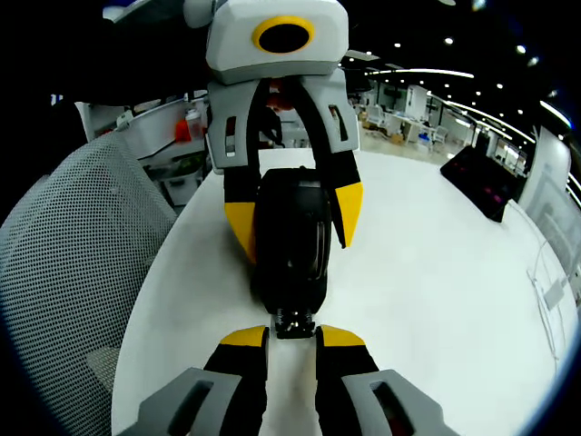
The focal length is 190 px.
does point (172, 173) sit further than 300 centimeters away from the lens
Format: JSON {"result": false}
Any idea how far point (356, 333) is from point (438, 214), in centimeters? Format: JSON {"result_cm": 24.4}
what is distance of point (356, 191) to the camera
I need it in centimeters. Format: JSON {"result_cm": 12.6}
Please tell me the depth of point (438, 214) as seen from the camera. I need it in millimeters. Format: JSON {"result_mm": 243}
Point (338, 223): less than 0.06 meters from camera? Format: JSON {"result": false}
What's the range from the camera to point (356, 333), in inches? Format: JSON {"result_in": 4.8}
